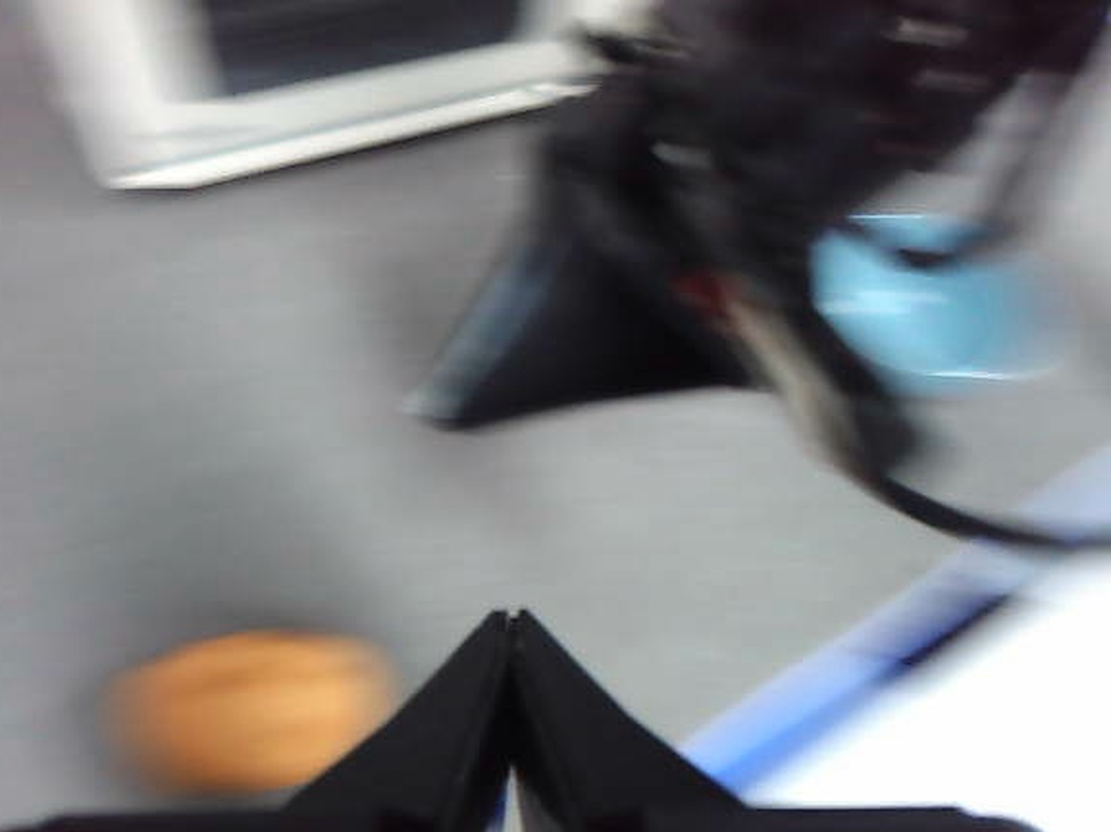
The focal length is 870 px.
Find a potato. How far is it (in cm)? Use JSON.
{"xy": [255, 711], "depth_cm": 35.4}
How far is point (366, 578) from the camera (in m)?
0.423
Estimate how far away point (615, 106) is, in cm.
22.7
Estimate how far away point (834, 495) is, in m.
0.480
